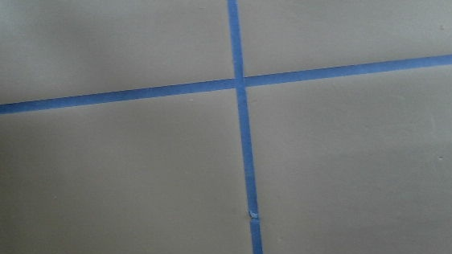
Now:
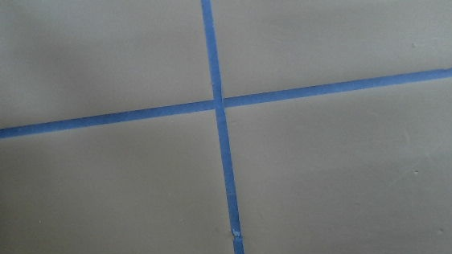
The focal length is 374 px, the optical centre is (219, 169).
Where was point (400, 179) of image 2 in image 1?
[424, 165]
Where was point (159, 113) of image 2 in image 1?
[178, 91]
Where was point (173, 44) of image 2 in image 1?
[194, 20]
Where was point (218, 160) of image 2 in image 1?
[237, 140]
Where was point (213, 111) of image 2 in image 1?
[233, 90]
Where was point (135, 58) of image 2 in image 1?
[155, 34]
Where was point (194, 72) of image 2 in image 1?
[215, 50]
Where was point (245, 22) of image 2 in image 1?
[269, 0]
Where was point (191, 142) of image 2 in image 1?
[210, 121]
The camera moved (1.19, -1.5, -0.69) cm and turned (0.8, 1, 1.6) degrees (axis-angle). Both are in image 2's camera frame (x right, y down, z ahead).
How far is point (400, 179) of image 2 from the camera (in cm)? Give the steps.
Same point in image 1: (424, 165)
Lens distortion: small
With the camera's turn undone = (424, 165) rotated by (-0.8, -1, -1.6) degrees = (415, 165)
Disparity in x = 415 - 400 = 15 px
Pixels from centre = 415 - 219 = 196 px
Depth = (focal length * move right - pixels from centre * move ahead) / disparity = (374 * 1.19 - 196 * (-0.69)) / 15 = (445.06 - (-135.24)) / 15 = 580.3 / 15 = 38.7 cm
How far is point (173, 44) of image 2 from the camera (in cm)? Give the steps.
Same point in image 1: (194, 20)
Lens distortion: small
With the camera's turn undone = (194, 20) rotated by (-0.8, -1, -1.6) degrees = (184, 27)
Disparity in y = 27 - 44 = -17 px
Pixels from centre = 27 - 169 = -142 px
Depth = (focal length * move down - pixels from centre * move ahead) / disparity = (374 * (-1.5) - (-142) * (-0.69)) / (-17) = (-561 - 97.98) / (-17) = -658.98 / (-17) = 38.8 cm
